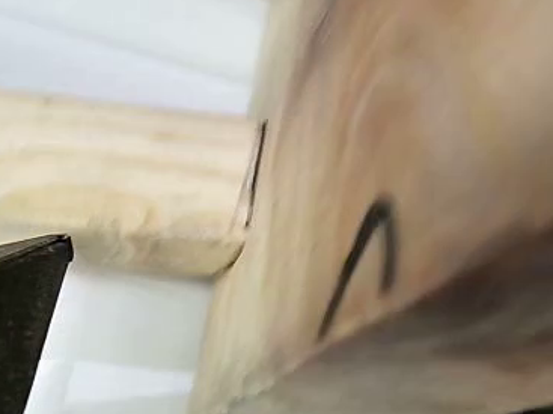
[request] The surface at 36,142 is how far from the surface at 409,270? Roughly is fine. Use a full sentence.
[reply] The vector from the surface at 409,270 to the surface at 36,142 has a length of 8 cm.
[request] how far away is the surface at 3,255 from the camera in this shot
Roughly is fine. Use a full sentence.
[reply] The photo places the surface at 3,255 at a depth of 7 cm.
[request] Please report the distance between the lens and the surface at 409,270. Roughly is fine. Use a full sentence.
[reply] Seen from the camera, the surface at 409,270 lies at a depth of 5 cm.
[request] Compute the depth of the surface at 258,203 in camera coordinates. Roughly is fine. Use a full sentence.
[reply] Relative to the camera, the surface at 258,203 sits at a depth of 9 cm.
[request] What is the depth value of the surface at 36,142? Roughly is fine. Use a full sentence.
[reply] The photo places the surface at 36,142 at a depth of 9 cm.
